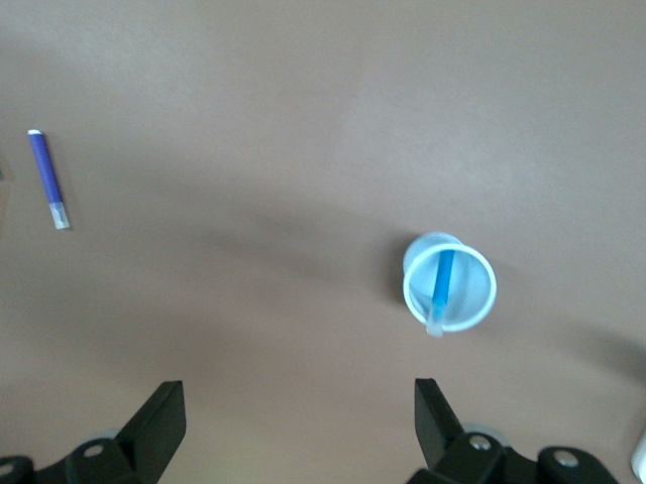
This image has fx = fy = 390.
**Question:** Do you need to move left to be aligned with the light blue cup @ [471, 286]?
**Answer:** No

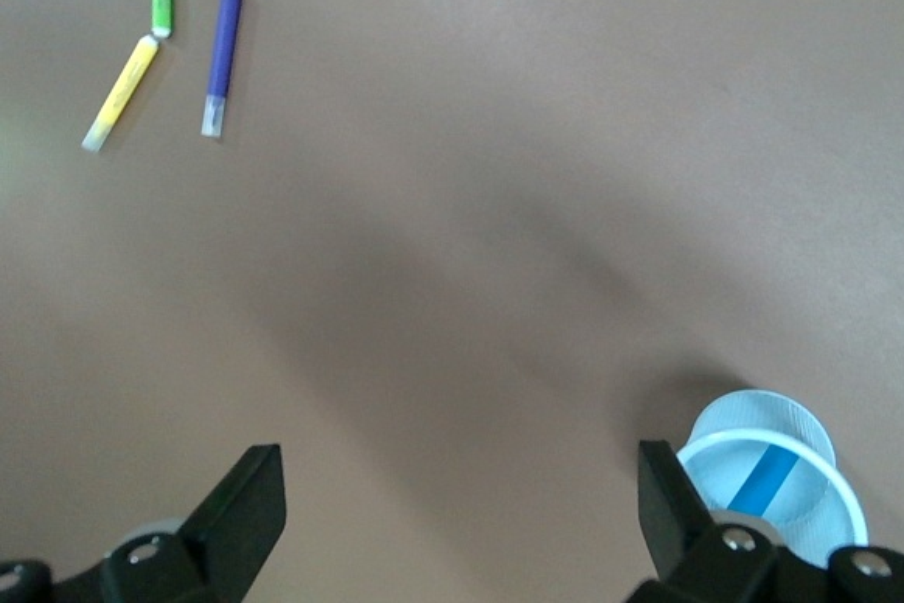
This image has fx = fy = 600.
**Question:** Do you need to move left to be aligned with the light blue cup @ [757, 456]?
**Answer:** No

